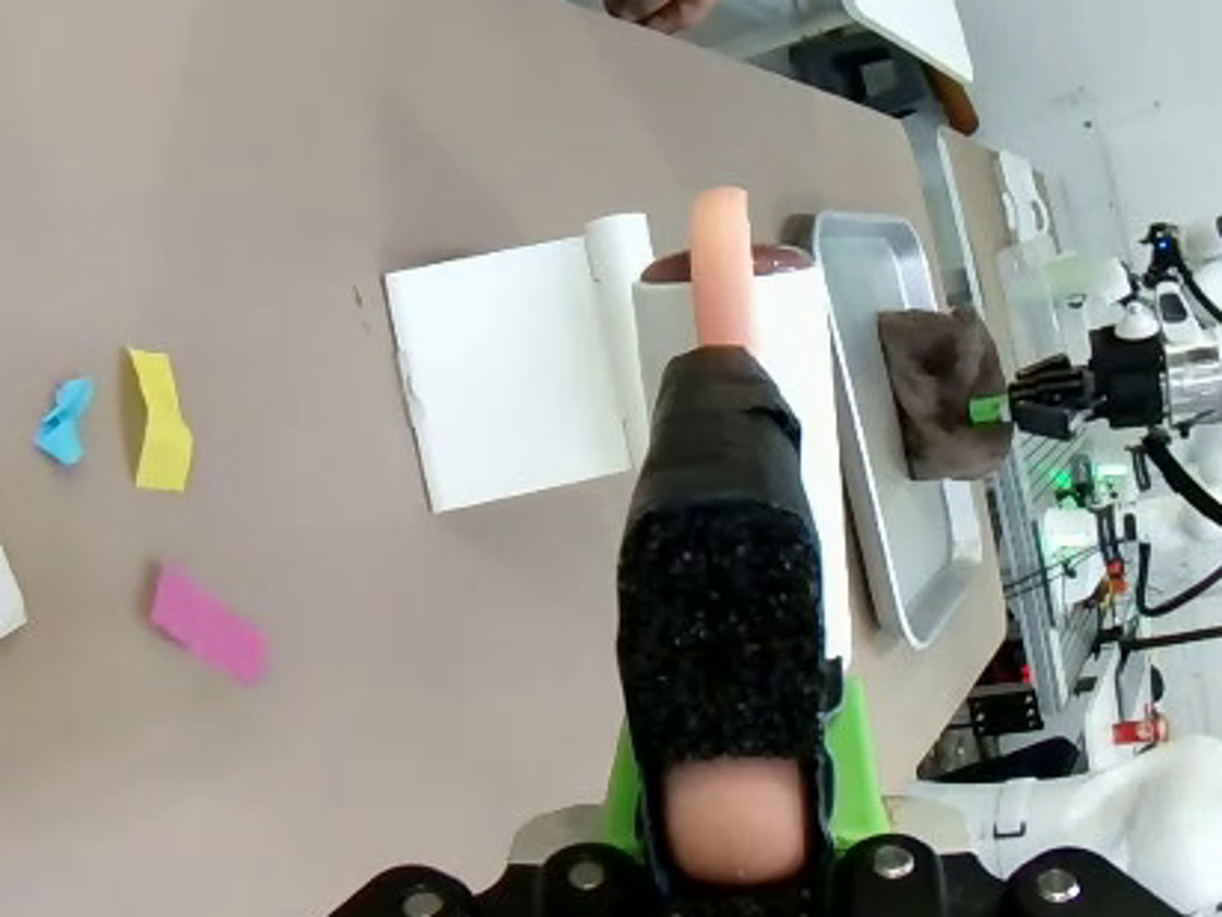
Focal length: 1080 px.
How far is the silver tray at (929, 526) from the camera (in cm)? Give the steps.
Actual size ~ 36.6 cm
Opposite edges: (859, 214), (936, 637)
Size in the image = sqrt((936 - 859)**2 + (637 - 214)**2) = 430 px
Distance = focal length * actual size / size in the image = 1080 * 36.6 / 430 = 91.9 cm
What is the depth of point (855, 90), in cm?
351.6
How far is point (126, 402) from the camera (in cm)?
32.6
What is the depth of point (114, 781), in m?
0.294
